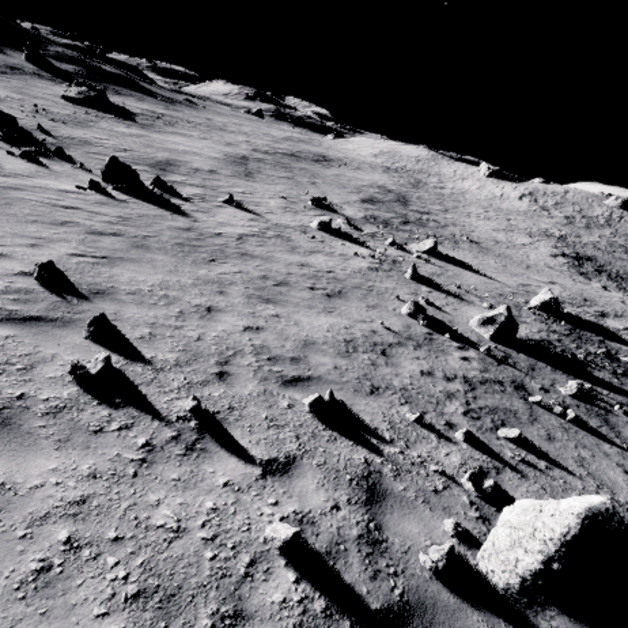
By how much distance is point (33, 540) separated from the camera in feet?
10.3

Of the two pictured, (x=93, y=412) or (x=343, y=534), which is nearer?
(x=343, y=534)

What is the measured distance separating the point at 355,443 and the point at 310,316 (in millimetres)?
5260

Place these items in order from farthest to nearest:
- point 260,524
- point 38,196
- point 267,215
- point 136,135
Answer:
point 136,135 > point 267,215 > point 38,196 > point 260,524

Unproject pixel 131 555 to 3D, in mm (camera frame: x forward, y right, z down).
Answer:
(3332, -1406, 1842)

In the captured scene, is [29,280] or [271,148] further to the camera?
[271,148]

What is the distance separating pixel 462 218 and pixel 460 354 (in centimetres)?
3893

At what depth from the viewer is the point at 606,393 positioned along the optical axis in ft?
45.1

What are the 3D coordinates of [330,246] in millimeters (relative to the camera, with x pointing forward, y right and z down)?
(20805, 773, -3259)

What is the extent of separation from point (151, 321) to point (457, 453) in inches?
216

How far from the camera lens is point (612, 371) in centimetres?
1612

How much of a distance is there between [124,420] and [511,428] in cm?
688

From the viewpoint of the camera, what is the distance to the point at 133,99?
74.3 meters

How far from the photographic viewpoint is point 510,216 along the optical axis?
2250 inches

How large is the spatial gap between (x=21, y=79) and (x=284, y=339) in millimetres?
67469

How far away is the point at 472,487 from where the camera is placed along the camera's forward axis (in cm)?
603

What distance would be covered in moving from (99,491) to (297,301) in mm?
8385

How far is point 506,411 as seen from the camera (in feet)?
31.7

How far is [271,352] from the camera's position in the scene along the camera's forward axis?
26.4 feet

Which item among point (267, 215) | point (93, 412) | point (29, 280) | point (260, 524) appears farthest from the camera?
point (267, 215)

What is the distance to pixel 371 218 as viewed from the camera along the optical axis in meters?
32.8

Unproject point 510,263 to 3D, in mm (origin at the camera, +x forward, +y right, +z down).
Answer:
(32090, 14155, -3756)
